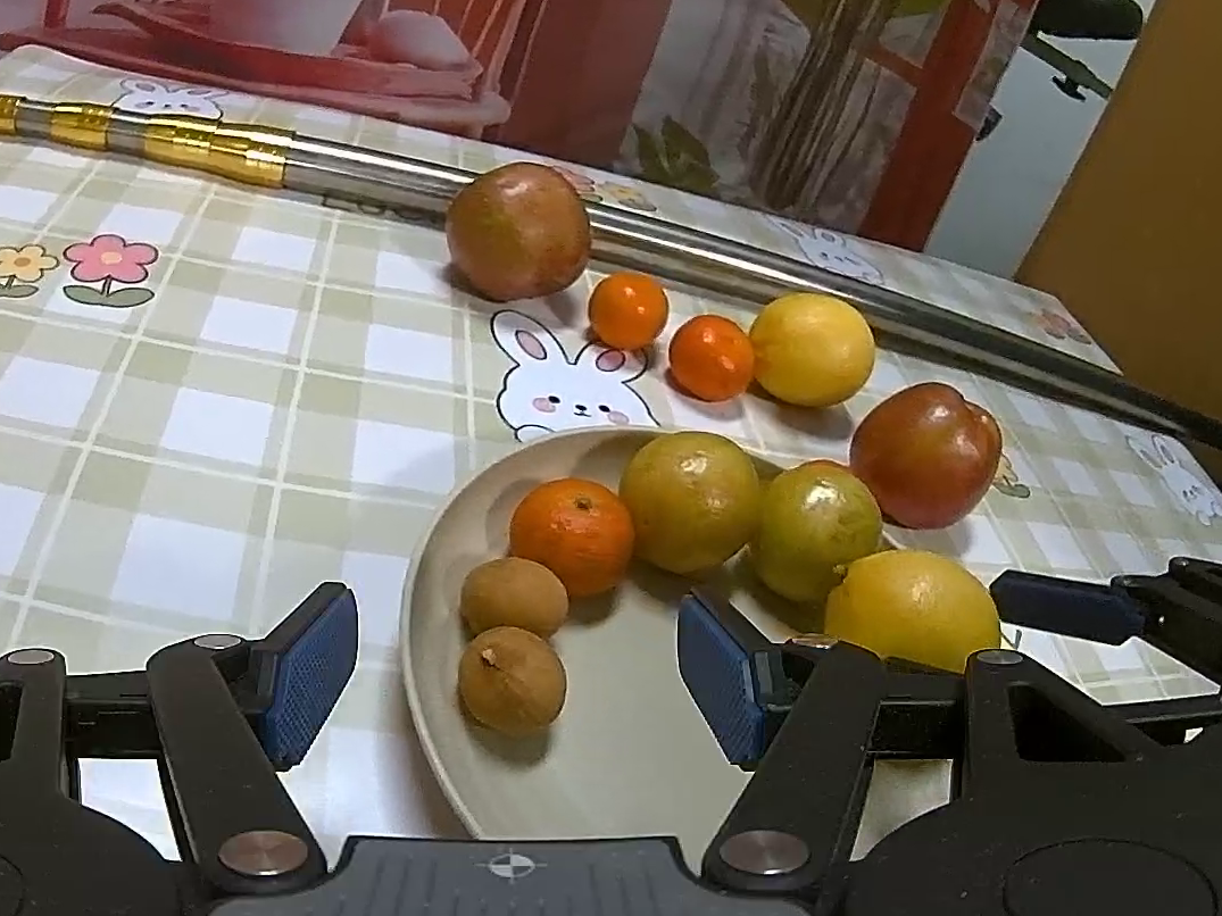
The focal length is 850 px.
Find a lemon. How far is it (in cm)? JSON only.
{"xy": [815, 344], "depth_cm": 37.1}
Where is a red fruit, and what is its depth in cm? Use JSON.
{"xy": [923, 451], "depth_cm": 32.2}
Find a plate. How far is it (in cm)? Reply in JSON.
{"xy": [626, 765], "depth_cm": 21.8}
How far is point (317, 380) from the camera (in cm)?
31.6
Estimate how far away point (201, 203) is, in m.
0.390
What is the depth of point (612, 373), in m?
0.375
